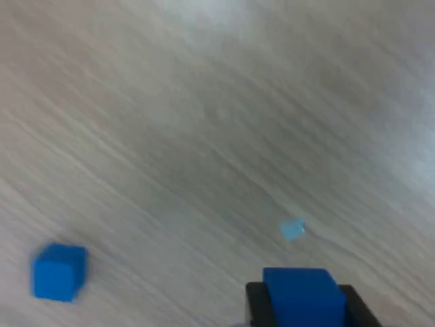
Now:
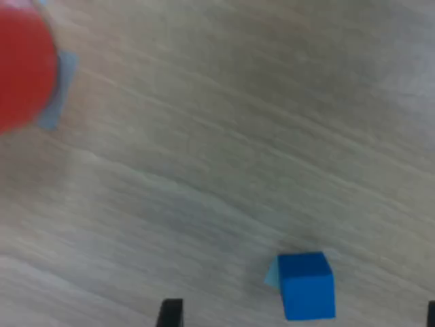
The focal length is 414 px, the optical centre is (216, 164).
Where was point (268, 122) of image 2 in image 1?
[53, 125]
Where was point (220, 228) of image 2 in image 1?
[1, 209]
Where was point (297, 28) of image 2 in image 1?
[85, 52]
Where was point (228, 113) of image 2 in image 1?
[20, 110]
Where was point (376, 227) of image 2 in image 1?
[134, 233]
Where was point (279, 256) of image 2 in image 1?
[48, 243]
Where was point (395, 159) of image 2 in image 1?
[154, 178]
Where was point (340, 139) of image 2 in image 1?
[112, 153]
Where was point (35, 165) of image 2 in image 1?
out of view
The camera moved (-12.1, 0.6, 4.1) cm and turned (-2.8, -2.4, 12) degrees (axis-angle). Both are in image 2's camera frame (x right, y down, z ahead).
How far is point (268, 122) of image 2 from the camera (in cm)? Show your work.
Same point in image 1: (53, 125)
Lens distortion: small
With the camera's turn undone = (53, 125) rotated by (2.8, 2.4, -12) degrees = (65, 138)
Parallax in x = 65 − 268 = -203 px
Pixels from centre = 65 − 216 = -151 px
Depth = (focal length × move right − pixels from centre × move ahead) / parallax = (414 × (-12.1) − (-151) × 4.1) / (-203) = (-5009.4 − (-619.1)) / (-203) = -4390.3 / (-203) = 21.6 cm
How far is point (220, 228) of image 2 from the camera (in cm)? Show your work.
Same point in image 1: (1, 209)
Lens distortion: small
With the camera's turn undone = (1, 209) rotated by (2.8, 2.4, -12) degrees = (35, 229)
Parallax in x = 35 − 220 = -185 px
Pixels from centre = 35 − 216 = -181 px
Depth = (focal length × move right − pixels from centre × move ahead) / parallax = (414 × (-12.1) − (-181) × 4.1) / (-185) = (-5009.4 − (-742.1)) / (-185) = -4267.3 / (-185) = 23.1 cm
